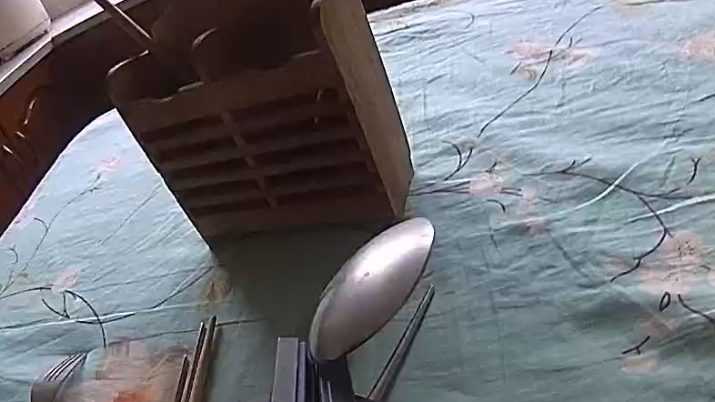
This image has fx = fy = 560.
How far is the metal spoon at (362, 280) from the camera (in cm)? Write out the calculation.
Actual size ≈ 1.4 cm
Opposite edges: (344, 263), (395, 313)
Apparent size = √((395 − 344)² + (313 − 263)²) = 71 px
Depth = focal length × actual size ÷ apparent size = 560 × 1.4 ÷ 71 = 11.0 cm
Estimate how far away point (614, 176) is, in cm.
26.2
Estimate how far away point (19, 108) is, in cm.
131.2
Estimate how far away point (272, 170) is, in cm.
30.6
